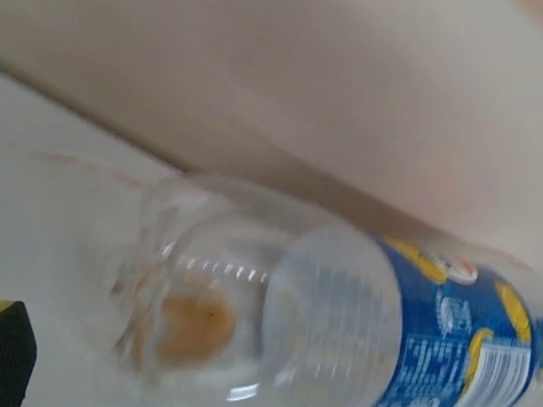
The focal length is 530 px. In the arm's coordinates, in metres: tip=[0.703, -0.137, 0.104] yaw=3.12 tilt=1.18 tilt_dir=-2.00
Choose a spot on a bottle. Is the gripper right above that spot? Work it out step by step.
Bottle: pixel (269, 319)
Going straight down, the gripper lands at: (162, 357)
Gap right in the picture ≈ 0.018 m
Gap up in the picture ≈ 0.008 m
Picture right, in the arm's axes = (cos(yaw), sin(yaw)) = (cos(3.12), sin(3.12)) = (-1.000, 0.022)
Picture up, in the arm's axes = (-sin(yaw), cos(yaw)) = (-0.022, -1.000)
Move = gap right · picture right + gap up · picture up = 0.018 · (-1.000, 0.022) + 0.008 · (-0.022, -1.000) = (-0.018, -0.008) m
Goal = tip + move = (0.703, -0.137) + (-0.018, -0.008) = (0.685, -0.145) m
Length of the move = √((-0.018)² + (-0.008)²) = 0.01970 m
Lined up (within 0.02 m)? 0.01970 < 0.02, so yes
